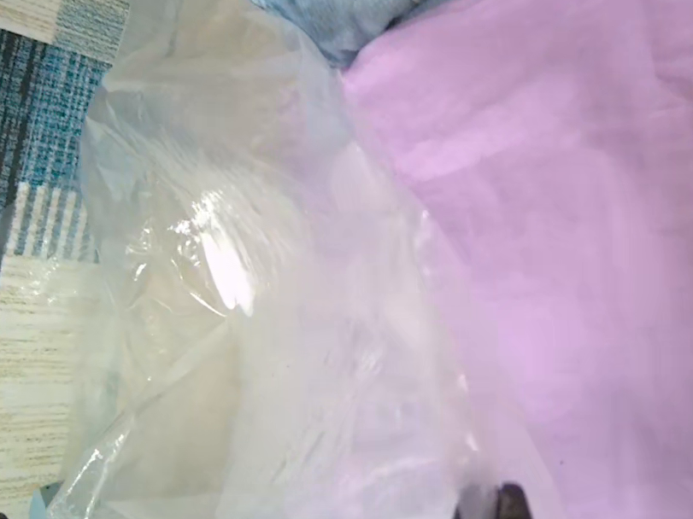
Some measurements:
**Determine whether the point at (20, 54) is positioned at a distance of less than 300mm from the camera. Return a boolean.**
false

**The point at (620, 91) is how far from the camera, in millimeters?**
151mm

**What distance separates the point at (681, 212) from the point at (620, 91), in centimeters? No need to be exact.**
4cm

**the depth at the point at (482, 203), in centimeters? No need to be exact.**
20cm

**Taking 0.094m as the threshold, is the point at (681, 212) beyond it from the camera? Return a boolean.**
true

